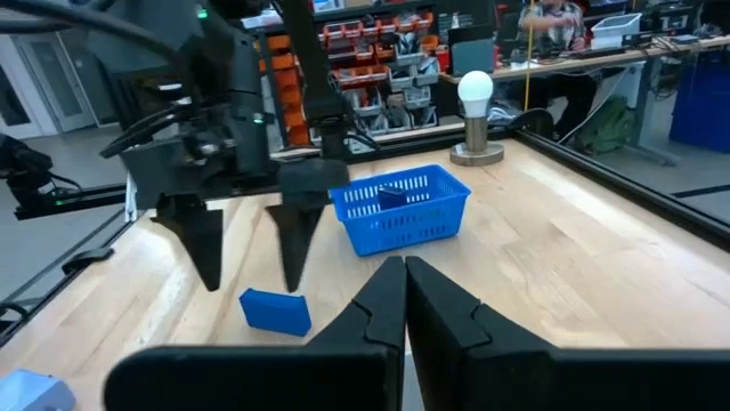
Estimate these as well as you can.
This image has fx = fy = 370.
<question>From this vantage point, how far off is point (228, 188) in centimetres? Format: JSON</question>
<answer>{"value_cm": 28.8}</answer>
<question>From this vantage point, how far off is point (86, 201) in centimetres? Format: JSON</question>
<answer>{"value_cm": 72.6}</answer>
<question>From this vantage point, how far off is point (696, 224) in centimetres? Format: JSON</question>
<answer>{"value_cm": 39.1}</answer>
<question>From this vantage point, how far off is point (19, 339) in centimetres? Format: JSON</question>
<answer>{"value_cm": 38.1}</answer>
